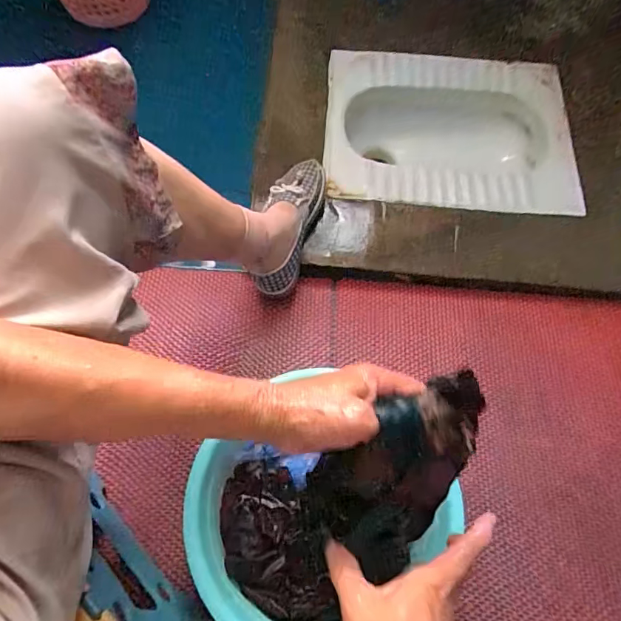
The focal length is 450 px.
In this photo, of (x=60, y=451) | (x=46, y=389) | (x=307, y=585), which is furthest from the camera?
(x=307, y=585)

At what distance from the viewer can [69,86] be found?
1.108 feet

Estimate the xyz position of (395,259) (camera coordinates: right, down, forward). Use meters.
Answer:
(0.145, -0.088, 0.761)

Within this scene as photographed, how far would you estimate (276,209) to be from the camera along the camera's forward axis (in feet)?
2.269

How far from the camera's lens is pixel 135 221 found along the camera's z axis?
0.420 meters

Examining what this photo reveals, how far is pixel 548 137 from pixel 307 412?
2.707 feet

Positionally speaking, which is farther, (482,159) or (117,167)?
(482,159)

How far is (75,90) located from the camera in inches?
13.46

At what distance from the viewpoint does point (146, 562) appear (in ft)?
1.851

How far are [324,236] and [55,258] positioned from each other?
49.5 cm

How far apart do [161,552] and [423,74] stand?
1.011m

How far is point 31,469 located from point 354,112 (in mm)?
880

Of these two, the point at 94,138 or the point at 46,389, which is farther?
the point at 94,138

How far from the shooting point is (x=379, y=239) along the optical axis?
78.0 centimetres

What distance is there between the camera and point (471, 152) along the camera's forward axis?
0.923 metres

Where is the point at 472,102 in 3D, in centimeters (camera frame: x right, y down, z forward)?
(32.5, -41.8, 89.6)

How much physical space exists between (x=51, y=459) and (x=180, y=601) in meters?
0.316

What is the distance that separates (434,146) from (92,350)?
847mm

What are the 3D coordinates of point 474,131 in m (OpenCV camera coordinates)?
(0.334, -0.366, 0.910)

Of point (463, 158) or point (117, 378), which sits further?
point (463, 158)

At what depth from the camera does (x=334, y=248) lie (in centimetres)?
76.6

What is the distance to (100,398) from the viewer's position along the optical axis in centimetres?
29.0

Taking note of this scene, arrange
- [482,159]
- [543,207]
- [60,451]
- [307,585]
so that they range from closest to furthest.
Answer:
[60,451], [307,585], [543,207], [482,159]
